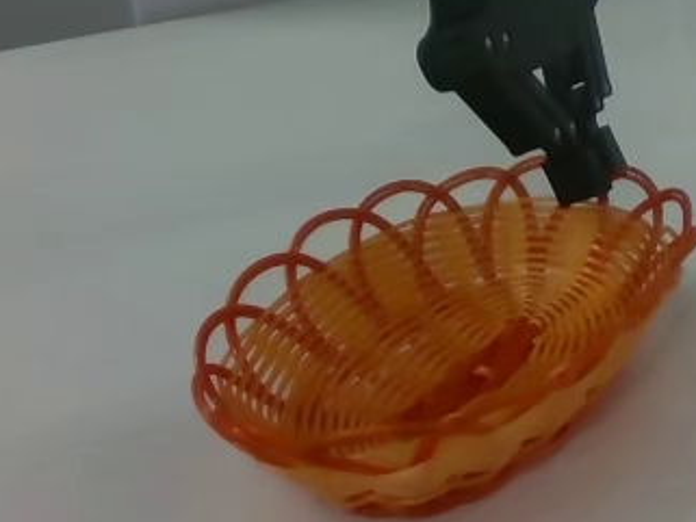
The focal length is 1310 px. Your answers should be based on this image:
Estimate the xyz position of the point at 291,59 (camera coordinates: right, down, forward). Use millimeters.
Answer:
(-33, -117, 764)

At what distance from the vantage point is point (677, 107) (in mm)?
615

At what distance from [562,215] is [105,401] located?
16.0 cm

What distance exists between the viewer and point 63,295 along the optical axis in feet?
1.679

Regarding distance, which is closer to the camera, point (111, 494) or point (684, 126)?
point (111, 494)

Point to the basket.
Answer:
[449,347]

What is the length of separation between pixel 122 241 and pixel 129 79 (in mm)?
236

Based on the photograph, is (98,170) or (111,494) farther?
(98,170)

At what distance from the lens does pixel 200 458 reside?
0.399 m

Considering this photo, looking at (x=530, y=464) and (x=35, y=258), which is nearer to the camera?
(x=530, y=464)

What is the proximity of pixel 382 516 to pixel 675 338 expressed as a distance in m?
0.123

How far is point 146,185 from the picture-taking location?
1.999 ft

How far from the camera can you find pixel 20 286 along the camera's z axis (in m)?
0.525

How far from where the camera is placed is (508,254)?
429 mm

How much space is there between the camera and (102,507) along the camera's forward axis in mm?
382

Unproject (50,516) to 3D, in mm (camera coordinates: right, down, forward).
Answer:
(-83, 72, 382)

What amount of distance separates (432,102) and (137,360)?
264mm

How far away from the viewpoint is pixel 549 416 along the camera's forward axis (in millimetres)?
356
